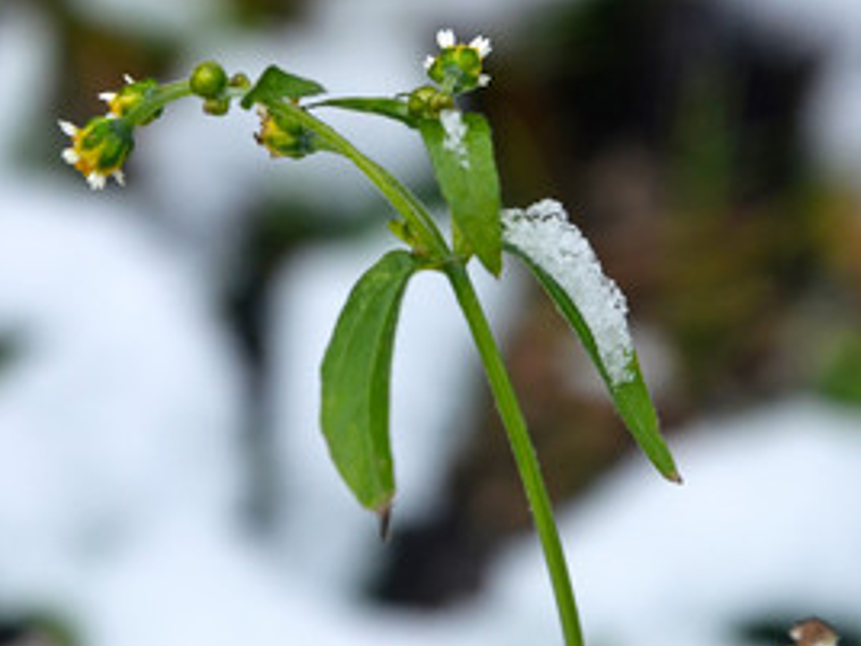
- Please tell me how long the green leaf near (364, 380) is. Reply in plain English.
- 2.2 cm, roughly.
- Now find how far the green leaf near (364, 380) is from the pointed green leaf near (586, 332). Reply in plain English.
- My estimate is 1.9 cm.
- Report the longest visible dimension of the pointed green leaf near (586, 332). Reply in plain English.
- Around 2.6 cm, longest side.
